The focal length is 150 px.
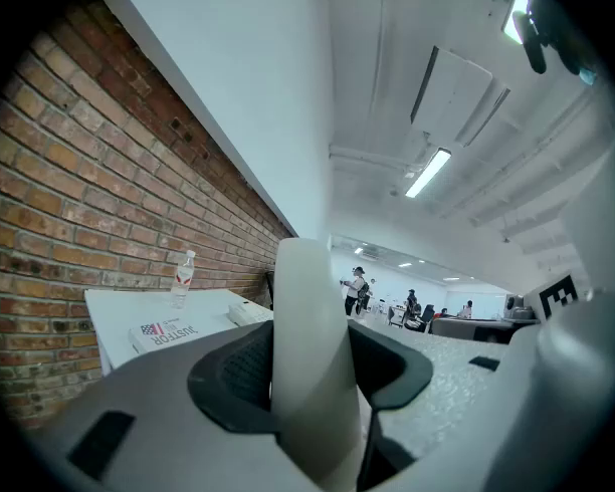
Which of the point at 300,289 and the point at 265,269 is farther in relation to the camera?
the point at 265,269

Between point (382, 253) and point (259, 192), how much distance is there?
472.4cm

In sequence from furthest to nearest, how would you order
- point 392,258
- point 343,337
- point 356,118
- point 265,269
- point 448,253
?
point 392,258, point 448,253, point 356,118, point 265,269, point 343,337

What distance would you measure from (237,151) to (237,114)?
15.0 cm

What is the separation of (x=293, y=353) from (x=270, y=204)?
110.7 cm

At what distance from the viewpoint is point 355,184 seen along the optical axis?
3.068m

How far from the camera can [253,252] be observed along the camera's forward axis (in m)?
1.207

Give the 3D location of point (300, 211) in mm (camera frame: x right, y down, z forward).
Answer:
(-72, -381, 1639)

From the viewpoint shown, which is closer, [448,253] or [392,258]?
[448,253]

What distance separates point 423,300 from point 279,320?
5890 millimetres

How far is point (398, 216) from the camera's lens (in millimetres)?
3222

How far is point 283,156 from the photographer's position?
0.935 meters

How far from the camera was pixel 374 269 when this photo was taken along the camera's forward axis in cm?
471.6

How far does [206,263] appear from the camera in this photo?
0.743m

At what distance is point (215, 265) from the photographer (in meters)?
0.814

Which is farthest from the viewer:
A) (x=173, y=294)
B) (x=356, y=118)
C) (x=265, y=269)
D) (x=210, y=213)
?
(x=356, y=118)

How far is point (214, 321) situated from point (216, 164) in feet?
2.311

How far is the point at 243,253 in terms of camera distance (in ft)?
3.526

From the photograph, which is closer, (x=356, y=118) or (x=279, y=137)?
(x=279, y=137)

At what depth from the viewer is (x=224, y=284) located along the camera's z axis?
938 mm

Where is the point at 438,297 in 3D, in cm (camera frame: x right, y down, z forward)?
(440.8, 173.0, 401.6)

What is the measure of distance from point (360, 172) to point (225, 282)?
110.79 inches

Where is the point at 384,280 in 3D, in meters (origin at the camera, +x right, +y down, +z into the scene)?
(2.509, 1.130, 4.582)
